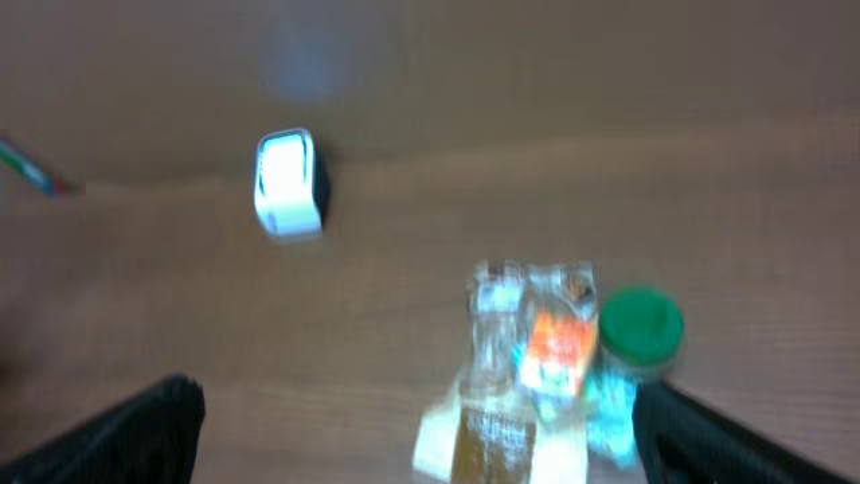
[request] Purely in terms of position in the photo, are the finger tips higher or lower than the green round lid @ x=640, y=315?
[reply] Lower.
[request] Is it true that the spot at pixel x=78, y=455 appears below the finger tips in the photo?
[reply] Yes.
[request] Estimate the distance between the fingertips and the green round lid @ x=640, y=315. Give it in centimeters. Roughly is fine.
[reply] Approximately 33 centimeters.
